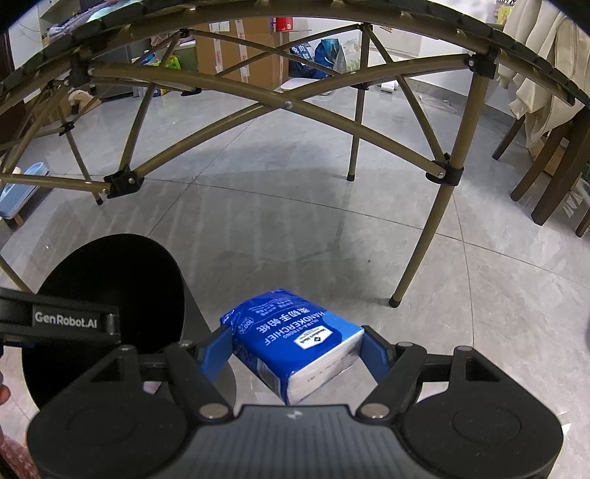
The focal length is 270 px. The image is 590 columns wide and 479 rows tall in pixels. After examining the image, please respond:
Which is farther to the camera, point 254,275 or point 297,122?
point 297,122

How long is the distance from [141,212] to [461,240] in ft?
2.962

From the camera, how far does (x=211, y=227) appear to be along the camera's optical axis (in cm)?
65.6

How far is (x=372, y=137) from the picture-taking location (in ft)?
0.800

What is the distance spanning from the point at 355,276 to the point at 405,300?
0.384 ft

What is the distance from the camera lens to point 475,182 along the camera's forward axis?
2.766 ft

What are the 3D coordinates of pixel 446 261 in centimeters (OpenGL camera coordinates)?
(36.8, 1.0, -60.2)

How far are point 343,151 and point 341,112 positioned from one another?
0.436m

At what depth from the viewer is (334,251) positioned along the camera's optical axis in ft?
2.013

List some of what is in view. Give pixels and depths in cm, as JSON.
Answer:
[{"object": "grey tiled floor", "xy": [295, 206], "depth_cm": 70.4}, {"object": "bin", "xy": [111, 287], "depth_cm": 30.6}, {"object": "blue handkerchief tissue pack", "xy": [291, 339], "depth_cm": 12.2}]

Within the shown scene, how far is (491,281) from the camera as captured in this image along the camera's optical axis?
568 millimetres

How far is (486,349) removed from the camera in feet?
1.514

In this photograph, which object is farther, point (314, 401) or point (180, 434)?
point (314, 401)

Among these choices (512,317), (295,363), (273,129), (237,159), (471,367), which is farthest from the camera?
(273,129)

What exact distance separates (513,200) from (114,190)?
1202 mm

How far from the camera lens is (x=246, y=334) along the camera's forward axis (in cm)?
12.9

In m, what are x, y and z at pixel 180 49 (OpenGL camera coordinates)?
(-0.864, 1.614, -1.428)

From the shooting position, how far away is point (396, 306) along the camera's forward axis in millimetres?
523
